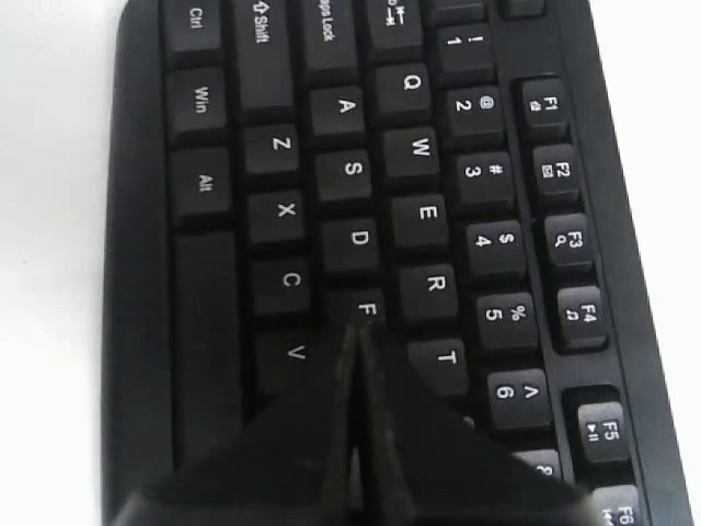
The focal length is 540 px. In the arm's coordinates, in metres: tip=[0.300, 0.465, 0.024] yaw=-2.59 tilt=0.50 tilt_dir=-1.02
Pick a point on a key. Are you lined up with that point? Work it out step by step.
Key: at (195, 90)
Where the gripper would land: (354, 384)
Offset right in the picture ≈ -0.046 m
Offset up in the picture ≈ 0.079 m
Picture right, in the arm's axes = (cos(yaw), sin(yaw)) = (cos(-2.59), sin(-2.59)) = (-0.852, -0.524)
Picture up, in the arm's axes = (-sin(yaw), cos(yaw)) = (0.524, -0.852)
Move = offset right × picture right + offset up × picture up = -0.046 × (-0.852, -0.524) + 0.079 × (0.524, -0.852) = (0.081, -0.043) m
New position = tip + move = (0.300, 0.465) + (0.081, -0.043) = (0.381, 0.422) m
Distance to move = √(0.081² + (-0.043)²) = 0.092 m
Lined up (within 0.02 m)? 0.092 ≥ 0.02, so no
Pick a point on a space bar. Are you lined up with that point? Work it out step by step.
Space bar: at (205, 361)
Where the gripper would land: (354, 384)
Offset right in the picture ≈ -0.038 m
Offset up in the picture ≈ 0.005 m
Picture right, in the arm's axes = (cos(yaw), sin(yaw)) = (cos(-2.59), sin(-2.59)) = (-0.852, -0.524)
Picture up, in the arm's axes = (-sin(yaw), cos(yaw)) = (0.524, -0.852)
Move = offset right × picture right + offset up × picture up = -0.038 × (-0.852, -0.524) + 0.005 × (0.524, -0.852) = (0.035, 0.016) m
New position = tip + move = (0.300, 0.465) + (0.035, 0.016) = (0.335, 0.481) m
Distance to move = √(0.035² + 0.016²) = 0.038 m
Lined up (within 0.02 m)? 0.038 ≥ 0.02, so no
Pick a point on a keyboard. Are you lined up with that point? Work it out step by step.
Keyboard: at (400, 164)
Where the gripper would land: (354, 384)
Offset right in the picture ≈ 0.011 m
Offset up in the picture ≈ 0.058 m
Picture right, in the arm's axes = (cos(yaw), sin(yaw)) = (cos(-2.59), sin(-2.59)) = (-0.852, -0.524)
Picture up, in the arm's axes = (-sin(yaw), cos(yaw)) = (0.524, -0.852)
Move = offset right × picture right + offset up × picture up = 0.011 × (-0.852, -0.524) + 0.058 × (0.524, -0.852) = (0.021, -0.055) m
New position = tip + move = (0.300, 0.465) + (0.021, -0.055) = (0.321, 0.410) m
Distance to move = √(0.021² + (-0.055)²) = 0.059 m
Lined up (within 0.02 m)? 0.059 ≥ 0.02, so no
